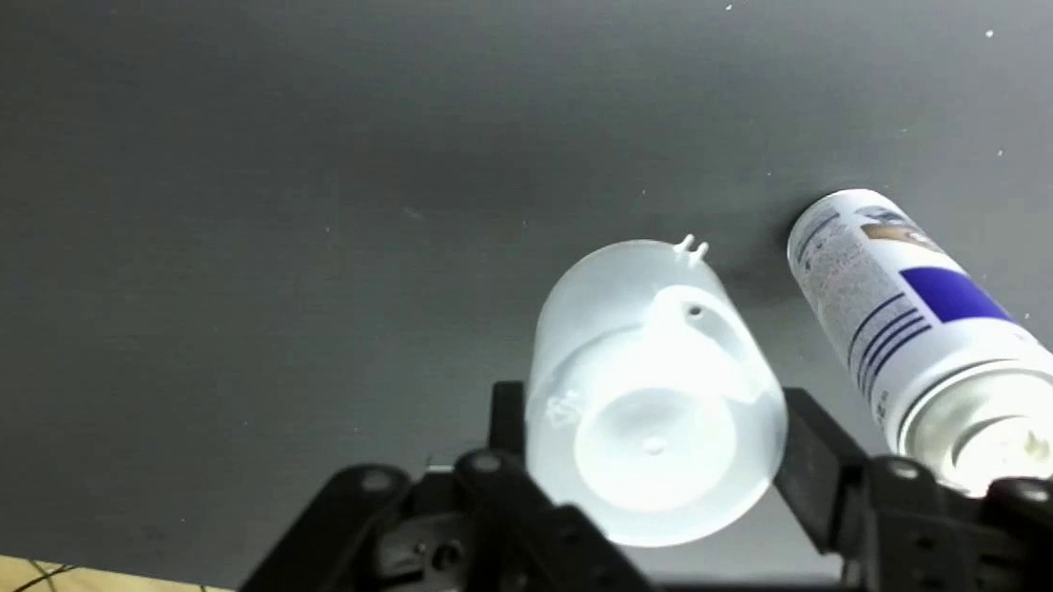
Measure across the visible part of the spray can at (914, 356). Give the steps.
True size: about 6.1 cm
Edge pixels: (868, 405), (980, 288)
Apparent size = sqrt((980 - 868)^2 + (405 - 288)^2) = 162 px
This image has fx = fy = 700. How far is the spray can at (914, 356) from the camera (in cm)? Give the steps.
Distance = focal length * true size / apparent size = 700 * 6.1 / 162 = 26.4 cm
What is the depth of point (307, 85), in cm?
36.9
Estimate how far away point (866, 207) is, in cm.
34.9
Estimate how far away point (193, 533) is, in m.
0.562
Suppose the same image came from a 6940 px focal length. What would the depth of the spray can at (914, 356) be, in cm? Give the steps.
Distance = focal length * true size / apparent size = 6940 * 6.1 / 162 = 261.3 cm
